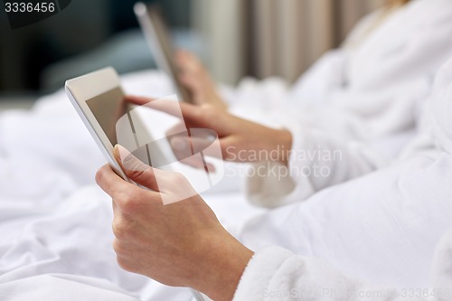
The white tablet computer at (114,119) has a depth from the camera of eighty-two centimetres.
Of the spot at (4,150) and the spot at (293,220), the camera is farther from the spot at (4,150).
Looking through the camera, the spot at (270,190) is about ninety-nine centimetres away.
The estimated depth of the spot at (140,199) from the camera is seventy-three centimetres.
